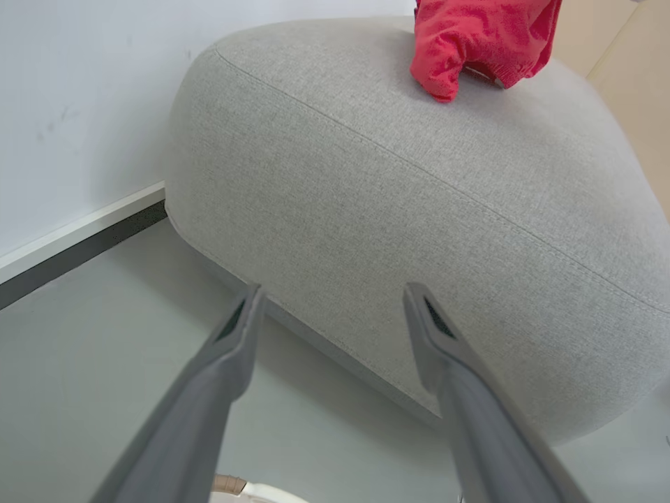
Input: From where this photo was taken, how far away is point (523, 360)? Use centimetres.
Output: 28.7 centimetres
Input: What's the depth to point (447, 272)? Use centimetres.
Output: 28.5 centimetres
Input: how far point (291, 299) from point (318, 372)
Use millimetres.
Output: 155 millimetres
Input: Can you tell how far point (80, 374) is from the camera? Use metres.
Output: 0.377 metres
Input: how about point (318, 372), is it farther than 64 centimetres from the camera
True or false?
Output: false
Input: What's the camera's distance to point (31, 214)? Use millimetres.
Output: 381 millimetres
